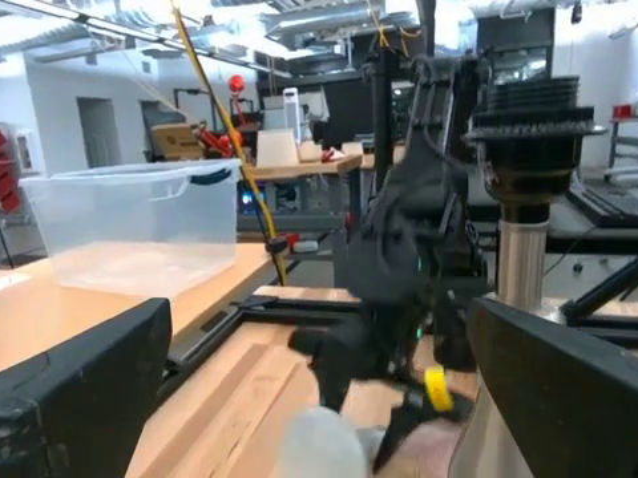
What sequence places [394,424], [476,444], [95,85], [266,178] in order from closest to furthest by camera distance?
[476,444] < [394,424] < [266,178] < [95,85]

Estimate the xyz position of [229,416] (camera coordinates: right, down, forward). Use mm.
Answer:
(-111, 218, 518)

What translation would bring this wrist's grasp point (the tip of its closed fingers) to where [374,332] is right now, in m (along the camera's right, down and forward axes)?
(0.045, 0.062, 0.269)

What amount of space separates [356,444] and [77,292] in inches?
30.96

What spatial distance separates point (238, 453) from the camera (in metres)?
0.454

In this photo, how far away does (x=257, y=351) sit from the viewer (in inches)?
26.44

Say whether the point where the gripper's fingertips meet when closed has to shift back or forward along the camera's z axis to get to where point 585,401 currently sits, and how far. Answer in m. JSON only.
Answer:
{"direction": "back", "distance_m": 0.035}

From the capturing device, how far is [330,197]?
8.460ft

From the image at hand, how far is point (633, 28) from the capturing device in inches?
205.57

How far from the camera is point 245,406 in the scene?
53.5cm

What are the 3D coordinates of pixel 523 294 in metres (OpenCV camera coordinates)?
(0.089, 0.024, 0.194)

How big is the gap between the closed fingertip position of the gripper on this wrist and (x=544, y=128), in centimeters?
11.9

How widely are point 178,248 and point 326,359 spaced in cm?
55.6

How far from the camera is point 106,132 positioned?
5513mm

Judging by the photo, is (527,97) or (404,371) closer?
(527,97)

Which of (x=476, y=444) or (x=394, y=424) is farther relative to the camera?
(x=394, y=424)

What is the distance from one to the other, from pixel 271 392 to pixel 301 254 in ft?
6.721

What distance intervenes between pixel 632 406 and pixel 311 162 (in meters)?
2.328

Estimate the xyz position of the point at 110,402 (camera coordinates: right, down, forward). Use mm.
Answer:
(-37, 29, 73)

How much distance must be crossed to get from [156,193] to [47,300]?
14.93 inches

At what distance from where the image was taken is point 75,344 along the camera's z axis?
72 millimetres

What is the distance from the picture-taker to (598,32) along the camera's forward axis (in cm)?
535.8

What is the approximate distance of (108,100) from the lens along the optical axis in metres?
5.498

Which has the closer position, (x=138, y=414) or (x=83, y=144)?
(x=138, y=414)

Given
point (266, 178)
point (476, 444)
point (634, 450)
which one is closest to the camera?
point (634, 450)

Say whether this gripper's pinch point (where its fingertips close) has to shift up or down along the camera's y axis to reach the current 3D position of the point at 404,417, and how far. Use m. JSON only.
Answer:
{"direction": "down", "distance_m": 0.137}

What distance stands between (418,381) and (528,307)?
0.749 ft
